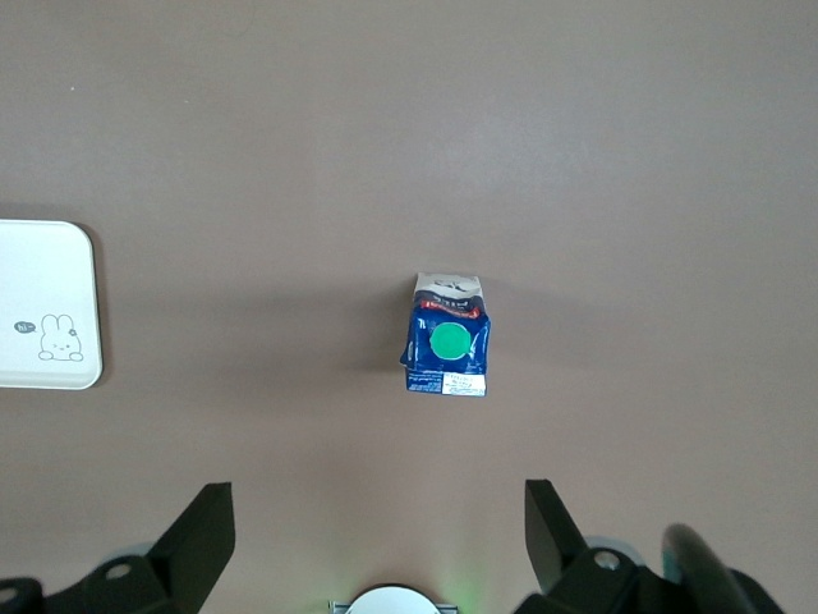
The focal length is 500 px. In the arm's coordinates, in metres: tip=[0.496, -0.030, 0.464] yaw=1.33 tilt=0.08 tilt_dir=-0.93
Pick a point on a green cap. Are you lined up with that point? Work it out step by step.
Green cap: pixel (450, 339)
Spot straight below the gripper: (413, 318)
Error right in the image: about 0.032 m
Error up in the image: about -0.015 m
Image right, in the arm's axes = (cos(yaw), sin(yaw)) = (cos(1.33), sin(1.33)) = (0.238, 0.971)
Image up, in the arm's axes = (-sin(yaw), cos(yaw)) = (-0.971, 0.238)
Move = error right * image right + error up * image up = 0.032 * (0.238, 0.971) + (-0.015) * (-0.971, 0.238) = (0.022, 0.028) m
Goal = tip + move = (0.496, -0.030) + (0.022, 0.028) = (0.518, -0.002) m
Distance to move = sqrt(0.022^2 + 0.028^2) = 0.036 m
Lined up (within 0.02 m)? 0.036 >= 0.02, so no
